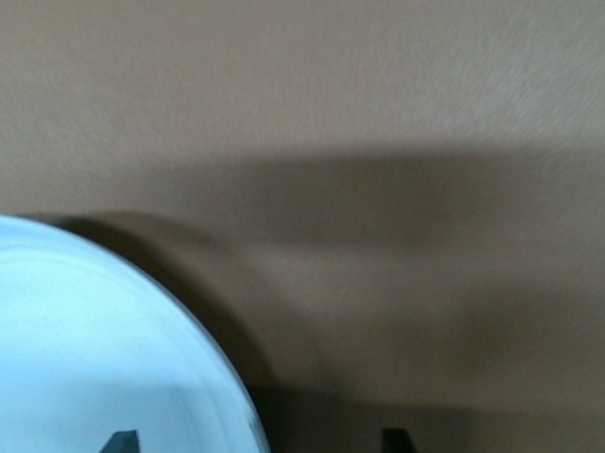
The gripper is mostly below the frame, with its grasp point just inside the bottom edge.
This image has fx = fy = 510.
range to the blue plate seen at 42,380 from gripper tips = 105 millimeters
